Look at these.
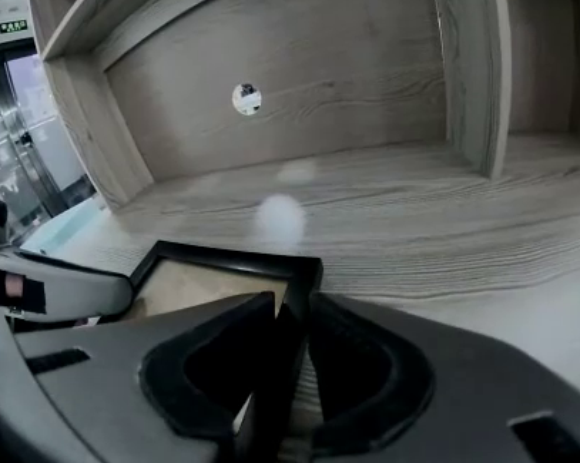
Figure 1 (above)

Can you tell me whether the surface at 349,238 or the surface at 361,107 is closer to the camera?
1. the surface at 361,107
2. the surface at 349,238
2
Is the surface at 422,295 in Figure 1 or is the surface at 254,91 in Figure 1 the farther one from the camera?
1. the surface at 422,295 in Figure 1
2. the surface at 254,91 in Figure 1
2
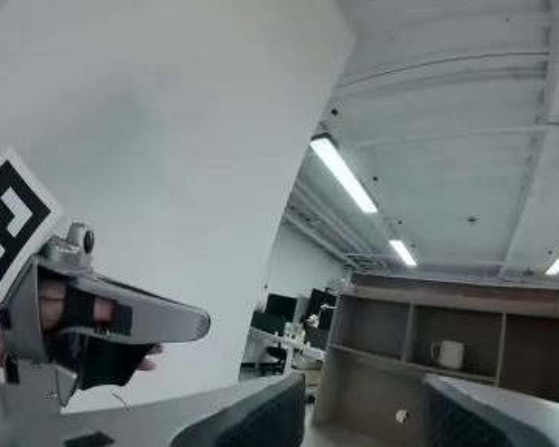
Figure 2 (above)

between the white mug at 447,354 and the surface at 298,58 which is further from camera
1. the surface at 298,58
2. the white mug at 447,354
1
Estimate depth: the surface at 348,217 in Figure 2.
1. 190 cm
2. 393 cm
2
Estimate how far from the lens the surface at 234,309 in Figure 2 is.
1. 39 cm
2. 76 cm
2
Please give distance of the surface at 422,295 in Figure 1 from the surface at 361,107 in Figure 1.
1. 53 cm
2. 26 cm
2
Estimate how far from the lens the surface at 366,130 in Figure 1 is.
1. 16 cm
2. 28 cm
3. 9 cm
2
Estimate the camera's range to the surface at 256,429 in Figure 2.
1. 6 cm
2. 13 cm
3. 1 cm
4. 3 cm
1
